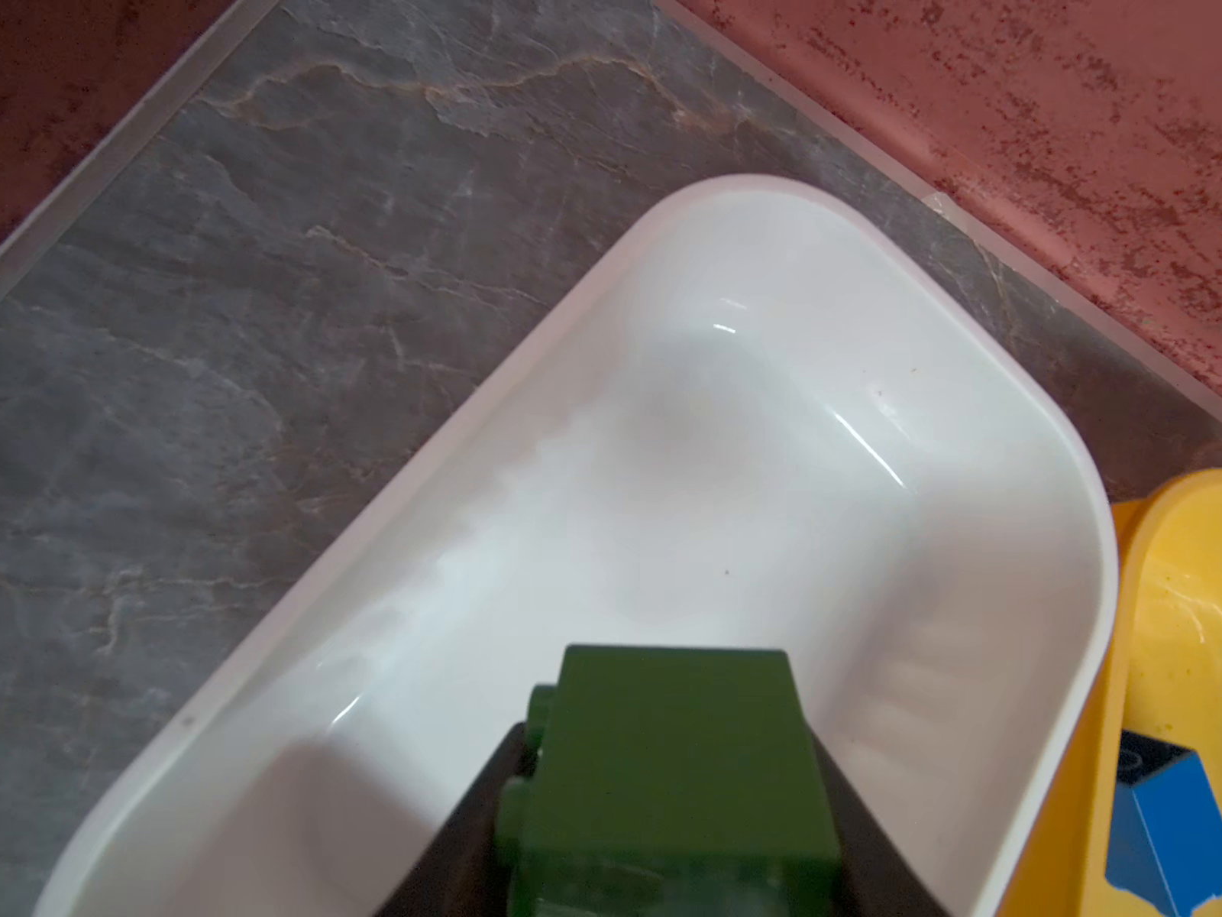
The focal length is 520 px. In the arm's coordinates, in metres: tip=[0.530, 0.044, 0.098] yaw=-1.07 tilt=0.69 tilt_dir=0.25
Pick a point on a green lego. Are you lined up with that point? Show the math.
Green lego: at (626, 788)
Spot straight below the gripper: (654, 753)
Gap right in the image ≈ -0.010 m
Gap up in the image ≈ 0.005 m, ignoring height (the point only appears below the landing spot because of the viewpoint)
Image right, in the arm's axes = (cos(yaw), sin(yaw)) = (cos(-1.07), sin(-1.07)) = (0.480, -0.877)
Image up, in the arm's axes = (-sin(yaw), cos(yaw)) = (0.877, 0.480)
Move = gap right * image right + gap up * image up = -0.010 * (0.480, -0.877) + 0.005 * (0.877, 0.480) = (0.000, 0.011) m
Goal = tip + move = (0.530, 0.044) + (0.000, 0.011) = (0.530, 0.055) m
Length of the move = sqrt(0.000^2 + 0.011^2) = 0.011 m
Lined up (within 0.02 m)? 0.011 < 0.02, so yes
